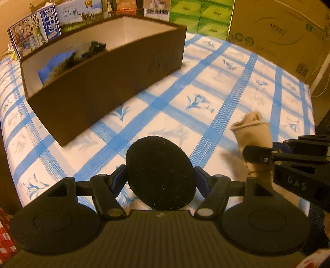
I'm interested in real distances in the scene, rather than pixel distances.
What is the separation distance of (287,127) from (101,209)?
0.391 m

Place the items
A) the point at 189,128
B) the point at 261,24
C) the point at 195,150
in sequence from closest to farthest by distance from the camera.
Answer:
the point at 195,150 → the point at 189,128 → the point at 261,24

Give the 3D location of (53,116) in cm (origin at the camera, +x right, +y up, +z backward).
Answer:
(-15.6, 2.0, -18.4)

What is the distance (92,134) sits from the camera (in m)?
0.251

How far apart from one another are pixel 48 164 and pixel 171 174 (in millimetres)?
218

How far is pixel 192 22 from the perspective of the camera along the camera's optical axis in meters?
0.530

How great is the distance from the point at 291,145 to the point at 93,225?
0.224 meters

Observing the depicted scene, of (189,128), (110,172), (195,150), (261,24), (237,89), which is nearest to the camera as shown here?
(110,172)

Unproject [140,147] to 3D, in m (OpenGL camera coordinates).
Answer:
(-0.019, -0.016, -0.151)

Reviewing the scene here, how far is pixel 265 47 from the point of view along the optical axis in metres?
0.441

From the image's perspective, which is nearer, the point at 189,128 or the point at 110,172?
the point at 110,172

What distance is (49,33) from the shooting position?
0.524 metres

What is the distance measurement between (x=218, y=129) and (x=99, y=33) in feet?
1.371

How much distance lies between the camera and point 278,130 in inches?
10.50

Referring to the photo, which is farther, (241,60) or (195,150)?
(241,60)

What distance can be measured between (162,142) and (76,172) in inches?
6.06

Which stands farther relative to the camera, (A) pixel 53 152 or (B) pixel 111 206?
(A) pixel 53 152

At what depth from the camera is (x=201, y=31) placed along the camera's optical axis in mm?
547

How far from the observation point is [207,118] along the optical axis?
279 millimetres

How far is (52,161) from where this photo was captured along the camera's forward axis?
0.704 feet

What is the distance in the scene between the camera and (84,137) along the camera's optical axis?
0.246 m

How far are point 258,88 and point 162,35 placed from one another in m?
0.291

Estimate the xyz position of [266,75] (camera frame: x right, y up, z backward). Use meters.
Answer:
(0.355, 0.185, -0.398)
